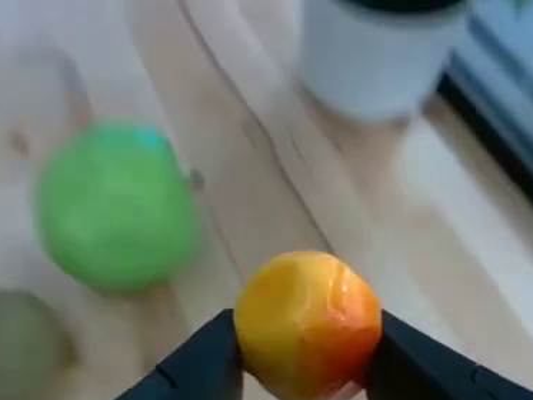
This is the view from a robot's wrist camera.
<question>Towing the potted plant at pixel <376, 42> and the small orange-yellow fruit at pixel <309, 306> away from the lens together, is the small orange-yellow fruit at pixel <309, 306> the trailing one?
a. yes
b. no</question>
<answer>a</answer>
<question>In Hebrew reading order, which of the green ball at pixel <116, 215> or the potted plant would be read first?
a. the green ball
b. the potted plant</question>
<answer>b</answer>
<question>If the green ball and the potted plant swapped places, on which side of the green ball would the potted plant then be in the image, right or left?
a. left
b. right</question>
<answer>a</answer>
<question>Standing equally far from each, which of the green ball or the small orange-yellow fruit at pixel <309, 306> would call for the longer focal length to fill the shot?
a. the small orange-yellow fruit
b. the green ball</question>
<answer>a</answer>
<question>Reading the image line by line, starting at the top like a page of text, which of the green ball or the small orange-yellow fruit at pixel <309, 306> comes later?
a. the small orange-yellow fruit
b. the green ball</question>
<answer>a</answer>
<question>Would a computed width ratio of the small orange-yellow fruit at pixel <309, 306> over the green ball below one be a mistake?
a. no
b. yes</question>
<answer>a</answer>
